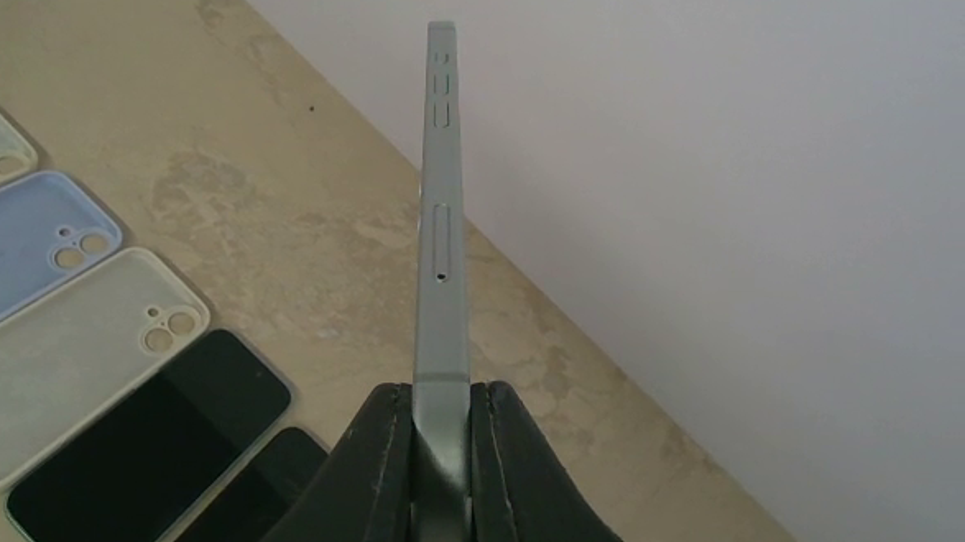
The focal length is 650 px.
Prompt: In the approach direction, what's the distance between the fingertips and the phone near (439,232) in inches?
Response: 1

